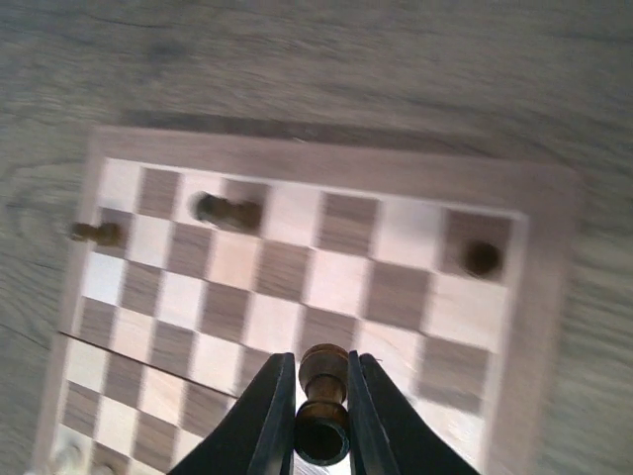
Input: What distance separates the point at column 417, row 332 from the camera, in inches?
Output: 7.1 in
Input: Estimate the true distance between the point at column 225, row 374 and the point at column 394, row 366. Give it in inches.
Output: 3.7 in
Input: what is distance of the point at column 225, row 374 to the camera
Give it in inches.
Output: 8.4 in
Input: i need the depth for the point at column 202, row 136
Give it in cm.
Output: 23.0 cm
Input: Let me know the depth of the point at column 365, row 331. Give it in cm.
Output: 18.9 cm
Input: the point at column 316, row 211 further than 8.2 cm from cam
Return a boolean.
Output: true
